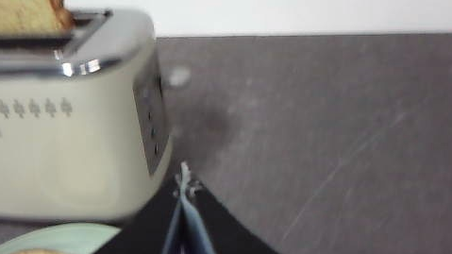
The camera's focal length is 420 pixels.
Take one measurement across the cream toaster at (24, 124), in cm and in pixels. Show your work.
Real span ≈ 17.0 cm
Opposite edges: (17, 38), (32, 218)
Span in the image = √((32 - 17)² + (218 - 38)²) = 181 px
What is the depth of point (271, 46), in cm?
75.1
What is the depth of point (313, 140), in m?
0.506
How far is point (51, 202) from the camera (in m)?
0.395
